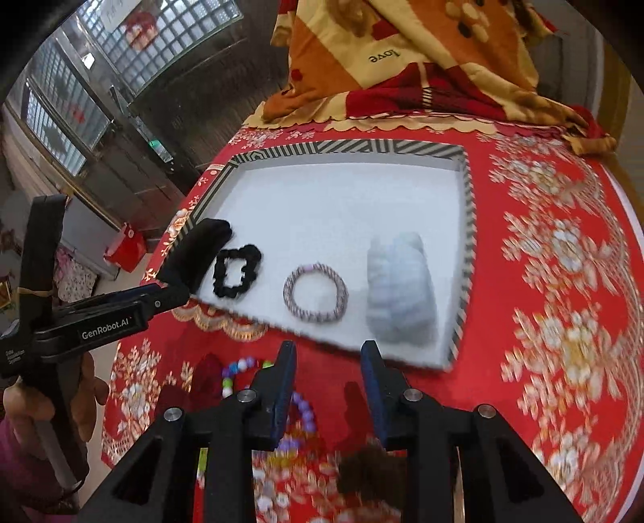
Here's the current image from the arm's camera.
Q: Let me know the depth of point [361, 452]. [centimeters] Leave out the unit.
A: 14.4
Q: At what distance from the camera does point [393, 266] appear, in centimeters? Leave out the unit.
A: 17.1
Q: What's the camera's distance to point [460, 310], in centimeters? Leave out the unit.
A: 15.1
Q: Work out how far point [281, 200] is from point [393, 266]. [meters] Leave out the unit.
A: 0.186
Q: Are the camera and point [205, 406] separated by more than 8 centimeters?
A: yes
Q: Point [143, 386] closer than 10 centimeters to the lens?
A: no
